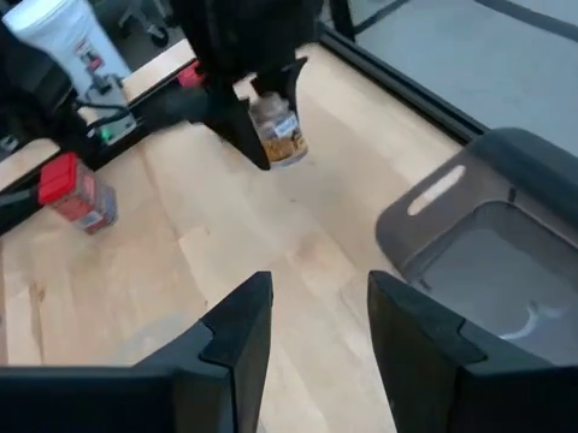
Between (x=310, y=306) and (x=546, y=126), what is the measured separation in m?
1.355

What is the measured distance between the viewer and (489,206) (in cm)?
34.5

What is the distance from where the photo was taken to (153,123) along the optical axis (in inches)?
11.48

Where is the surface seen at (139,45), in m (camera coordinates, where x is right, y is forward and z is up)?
(-0.994, 2.536, 1.136)

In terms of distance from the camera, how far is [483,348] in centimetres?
6.2

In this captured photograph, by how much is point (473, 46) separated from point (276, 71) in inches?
64.66

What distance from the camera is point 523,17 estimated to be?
163.9cm

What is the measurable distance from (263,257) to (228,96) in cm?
16.6

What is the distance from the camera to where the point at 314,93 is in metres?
0.501

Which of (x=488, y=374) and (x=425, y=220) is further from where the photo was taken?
(x=425, y=220)

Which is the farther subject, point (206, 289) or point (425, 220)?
point (206, 289)

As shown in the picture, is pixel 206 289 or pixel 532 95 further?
pixel 532 95

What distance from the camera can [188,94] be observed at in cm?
27.7

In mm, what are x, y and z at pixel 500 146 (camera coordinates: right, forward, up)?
(159, 294, 53)

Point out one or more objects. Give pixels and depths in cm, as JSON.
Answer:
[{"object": "jar", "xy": [278, 129], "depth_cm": 33.0}]

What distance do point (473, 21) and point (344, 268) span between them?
181.3cm

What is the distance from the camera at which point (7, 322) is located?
1.516 ft

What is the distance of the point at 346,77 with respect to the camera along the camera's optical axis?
49.8cm
